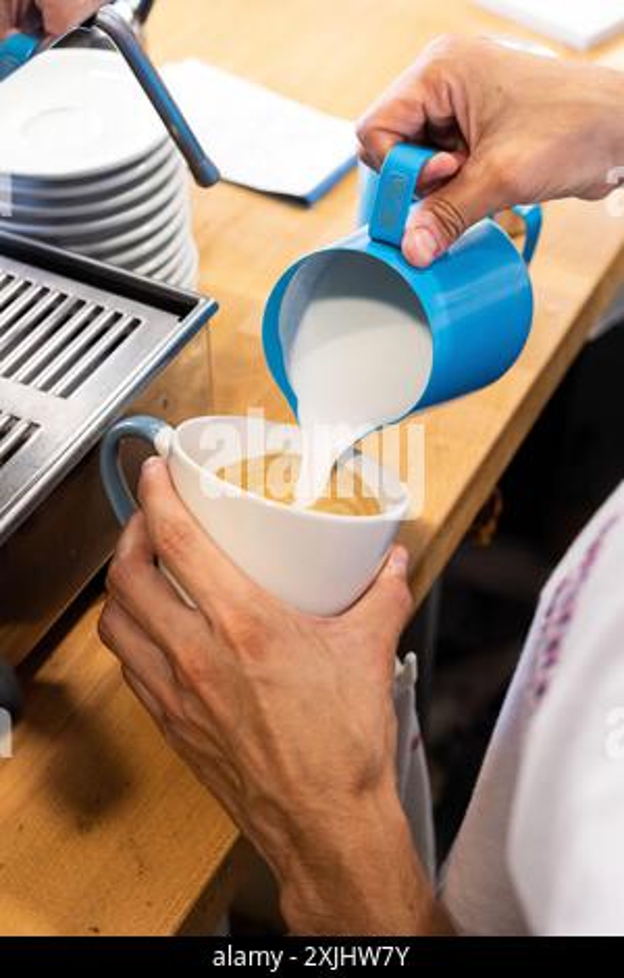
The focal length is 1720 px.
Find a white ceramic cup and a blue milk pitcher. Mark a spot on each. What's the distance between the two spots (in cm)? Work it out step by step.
White ceramic cup: at (261, 523), depth ≈ 67.8 cm
Blue milk pitcher: at (433, 294), depth ≈ 74.0 cm
Gap across the image ≈ 12.1 cm
Depth gap = 74.0 − 67.8 = 6.2 cm
Straight-line distance = √(gap across the image² + depth gap²) = √(12.1² + 6.2²) = 13.6 cm
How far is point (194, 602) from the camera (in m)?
0.710
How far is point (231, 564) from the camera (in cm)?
70.2
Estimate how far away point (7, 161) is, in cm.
86.7
